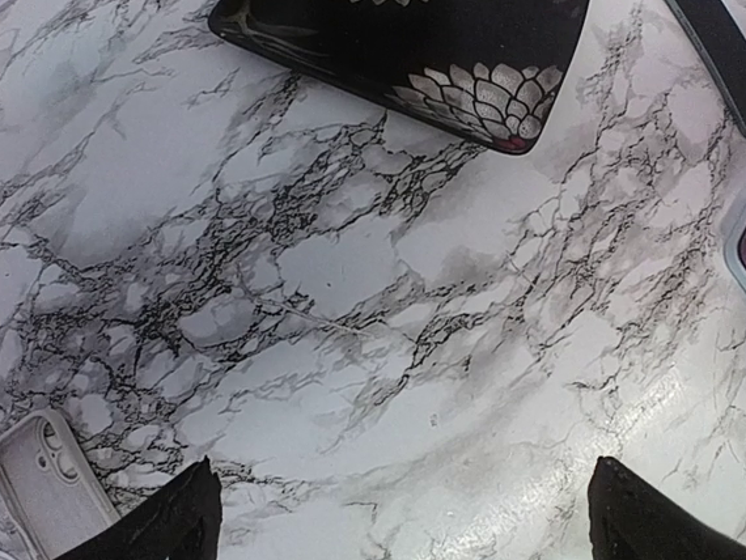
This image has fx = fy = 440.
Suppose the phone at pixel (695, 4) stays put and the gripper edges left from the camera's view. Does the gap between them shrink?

no

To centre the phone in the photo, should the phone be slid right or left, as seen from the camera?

left

